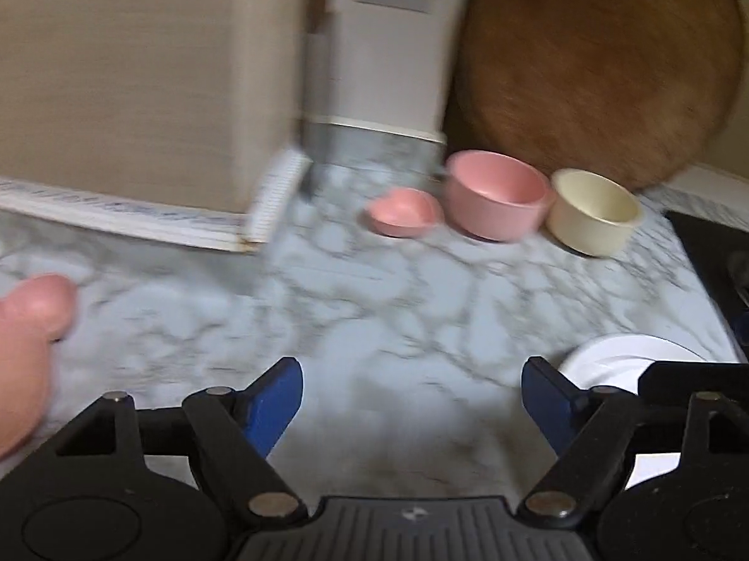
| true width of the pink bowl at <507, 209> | 0.11 m. |
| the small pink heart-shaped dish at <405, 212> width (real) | 0.08 m. |
